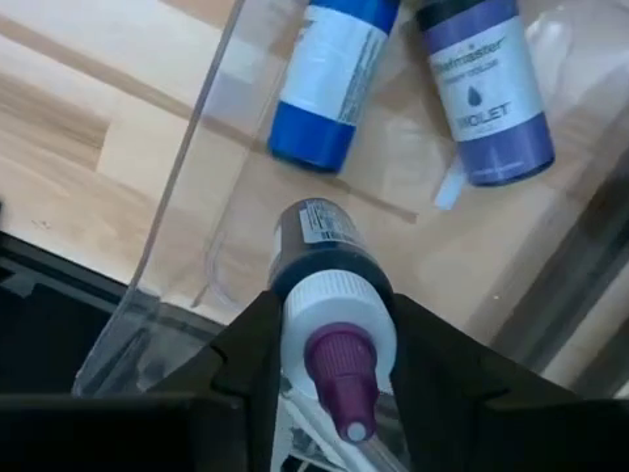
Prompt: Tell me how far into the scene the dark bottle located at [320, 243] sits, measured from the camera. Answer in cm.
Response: 11.3 centimetres.

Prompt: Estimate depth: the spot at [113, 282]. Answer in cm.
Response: 23.3 centimetres.

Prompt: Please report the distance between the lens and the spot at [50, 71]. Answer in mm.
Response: 196 millimetres.

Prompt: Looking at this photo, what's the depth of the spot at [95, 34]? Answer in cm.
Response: 19.1 centimetres.

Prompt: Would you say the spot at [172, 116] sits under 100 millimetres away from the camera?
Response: No.

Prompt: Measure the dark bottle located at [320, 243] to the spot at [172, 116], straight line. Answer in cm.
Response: 12.9 centimetres.

